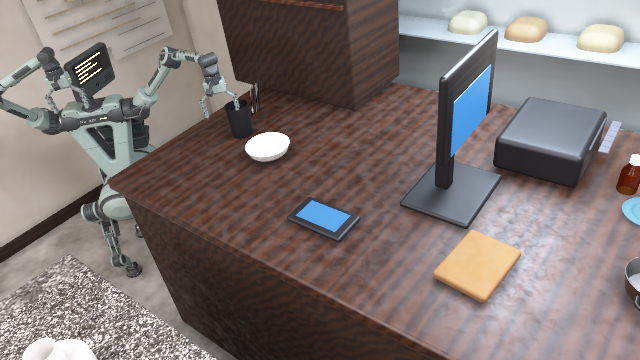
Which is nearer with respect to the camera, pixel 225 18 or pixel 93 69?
pixel 93 69

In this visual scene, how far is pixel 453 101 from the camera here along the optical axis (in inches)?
50.04

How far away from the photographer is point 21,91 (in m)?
2.873

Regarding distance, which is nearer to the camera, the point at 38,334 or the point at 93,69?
the point at 38,334

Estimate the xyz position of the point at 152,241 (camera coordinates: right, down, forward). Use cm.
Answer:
(-72.8, 26.7, 208.0)

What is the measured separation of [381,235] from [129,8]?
8.682 feet

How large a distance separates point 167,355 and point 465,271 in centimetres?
84.7

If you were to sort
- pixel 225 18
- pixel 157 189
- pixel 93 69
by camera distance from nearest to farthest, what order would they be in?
pixel 157 189 → pixel 93 69 → pixel 225 18

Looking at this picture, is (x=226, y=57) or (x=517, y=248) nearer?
(x=517, y=248)

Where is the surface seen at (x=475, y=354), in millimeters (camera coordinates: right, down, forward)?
(373, 418, 1148)

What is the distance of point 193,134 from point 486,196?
1280mm

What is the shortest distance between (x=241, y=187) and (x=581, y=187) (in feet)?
3.843

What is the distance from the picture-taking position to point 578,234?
1412 mm

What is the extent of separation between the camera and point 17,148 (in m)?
2.949

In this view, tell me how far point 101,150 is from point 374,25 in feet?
4.808

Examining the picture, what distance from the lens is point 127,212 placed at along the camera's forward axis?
95.81 inches

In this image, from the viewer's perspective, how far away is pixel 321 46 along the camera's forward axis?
6.717 feet

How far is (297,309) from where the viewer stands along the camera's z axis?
1.569m

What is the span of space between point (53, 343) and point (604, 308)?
4.519ft

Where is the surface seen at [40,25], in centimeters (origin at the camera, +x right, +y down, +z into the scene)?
(-165.3, -91.4, 283.2)

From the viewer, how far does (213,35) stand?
356.5 centimetres

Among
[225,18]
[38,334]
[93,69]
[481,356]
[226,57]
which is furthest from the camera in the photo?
[226,57]

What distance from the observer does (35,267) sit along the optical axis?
2.972 meters
